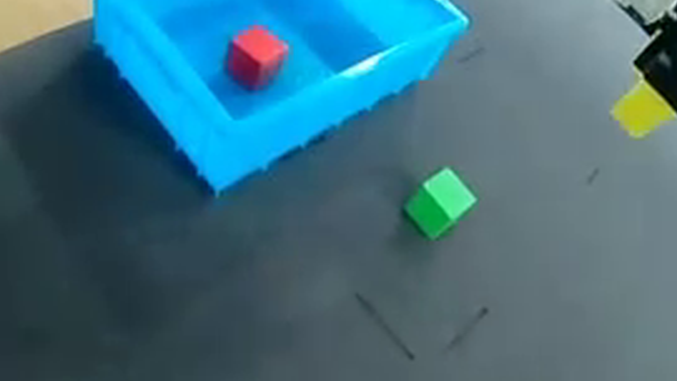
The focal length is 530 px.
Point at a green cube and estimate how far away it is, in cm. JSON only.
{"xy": [440, 201], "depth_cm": 32.9}
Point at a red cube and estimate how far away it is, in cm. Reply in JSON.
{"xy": [257, 56], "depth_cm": 33.8}
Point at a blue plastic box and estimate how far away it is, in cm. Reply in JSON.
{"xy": [362, 23], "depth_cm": 43.7}
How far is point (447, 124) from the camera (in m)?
0.411
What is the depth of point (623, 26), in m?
0.649
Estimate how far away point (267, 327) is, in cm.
28.6
